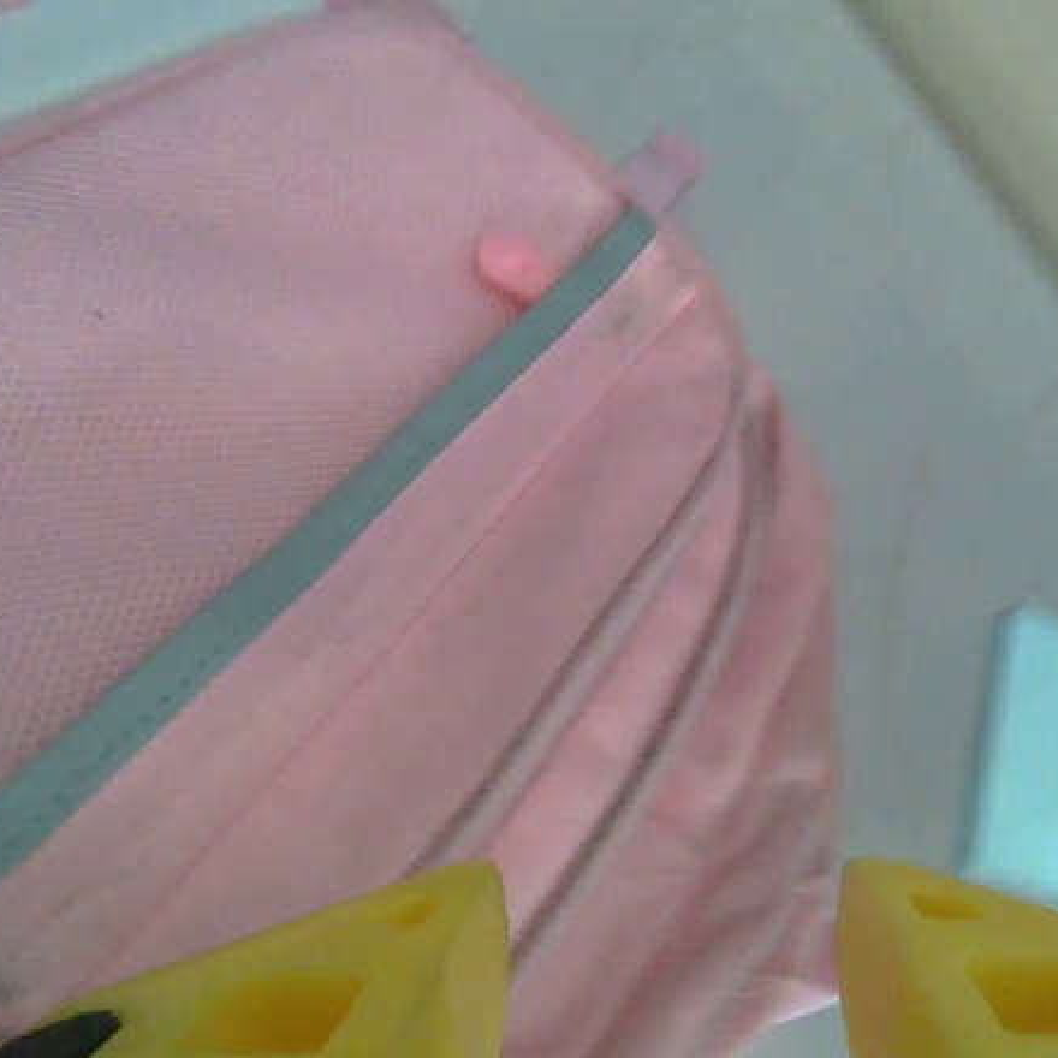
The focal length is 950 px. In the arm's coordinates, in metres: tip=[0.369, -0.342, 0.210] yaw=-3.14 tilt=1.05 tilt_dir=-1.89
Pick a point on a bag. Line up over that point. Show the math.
Bag: at (359, 535)
Spot straight below the gripper: (441, 980)
Error right in the picture ≈ -0.026 m
Error up in the picture ≈ 0.076 m
Picture right, in the arm's axes = (cos(yaw), sin(yaw)) = (cos(-3.14), sin(-3.14)) = (-1.000, -0.002)
Picture up, in the arm's axes = (-sin(yaw), cos(yaw)) = (0.002, -1.000)
Move = error right × picture right + error up × picture up = -0.026 × (-1.000, -0.002) + 0.076 × (0.002, -1.000) = (0.026, -0.076) m
New position = tip + move = (0.369, -0.342) + (0.026, -0.076) = (0.395, -0.418) m
Distance to move = √(0.026² + (-0.076)²) = 0.080 m
Lined up before the move (within 0.02 m)? 0.080 ≥ 0.02, so no
